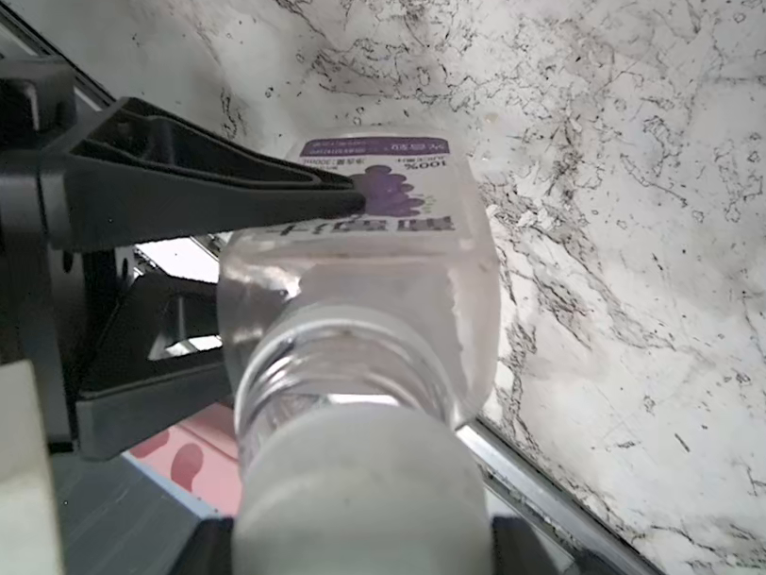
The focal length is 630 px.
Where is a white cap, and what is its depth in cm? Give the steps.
Location: (358, 543)
Edges: (233, 543), (491, 543)
Span in pixels = 491 - 233 = 258 px
Real span: about 3.5 cm
Depth = focal length * real span / span in pixels = 630 * 3.5 / 258 = 8.5 cm
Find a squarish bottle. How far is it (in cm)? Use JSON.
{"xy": [340, 461], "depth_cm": 8.6}
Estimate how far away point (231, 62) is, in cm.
29.5
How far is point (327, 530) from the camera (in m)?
0.085
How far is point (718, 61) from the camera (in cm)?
29.1
